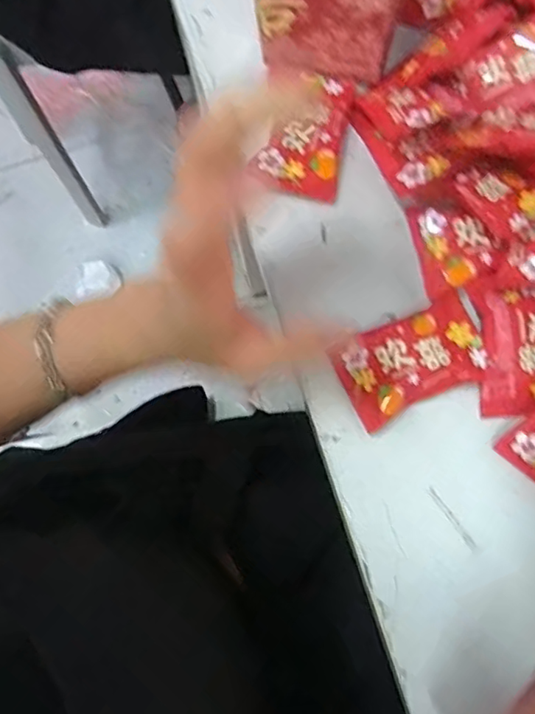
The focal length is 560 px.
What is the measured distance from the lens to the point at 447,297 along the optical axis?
31.7 cm

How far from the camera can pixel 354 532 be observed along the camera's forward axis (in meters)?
0.303

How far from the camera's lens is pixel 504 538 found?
29.8 centimetres

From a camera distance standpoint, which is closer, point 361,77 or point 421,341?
point 421,341

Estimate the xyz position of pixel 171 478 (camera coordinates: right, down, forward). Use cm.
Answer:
(-7.5, 9.4, 43.6)

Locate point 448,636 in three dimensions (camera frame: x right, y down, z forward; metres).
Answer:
(0.093, 0.143, 0.288)

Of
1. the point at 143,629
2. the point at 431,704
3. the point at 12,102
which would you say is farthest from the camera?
the point at 12,102

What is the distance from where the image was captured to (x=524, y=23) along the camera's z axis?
0.312 metres

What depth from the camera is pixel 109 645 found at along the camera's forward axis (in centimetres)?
36.3

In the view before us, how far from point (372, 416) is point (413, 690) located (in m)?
0.139

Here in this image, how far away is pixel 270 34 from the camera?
0.332 meters

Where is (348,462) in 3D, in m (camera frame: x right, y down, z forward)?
(0.045, 0.058, 0.310)

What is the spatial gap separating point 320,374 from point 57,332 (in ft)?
0.474

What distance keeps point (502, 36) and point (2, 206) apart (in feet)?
3.652

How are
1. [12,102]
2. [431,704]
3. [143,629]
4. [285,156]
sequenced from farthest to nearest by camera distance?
[12,102] > [143,629] > [285,156] > [431,704]

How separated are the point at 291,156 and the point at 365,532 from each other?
22.0 cm

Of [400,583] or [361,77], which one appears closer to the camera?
[400,583]

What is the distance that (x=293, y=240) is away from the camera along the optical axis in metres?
0.341

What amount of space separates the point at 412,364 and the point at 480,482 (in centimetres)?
7.5

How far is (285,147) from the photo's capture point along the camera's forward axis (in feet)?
1.078

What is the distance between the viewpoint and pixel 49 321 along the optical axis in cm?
30.4

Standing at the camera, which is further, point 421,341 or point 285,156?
point 285,156

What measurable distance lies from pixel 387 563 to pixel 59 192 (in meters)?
1.129
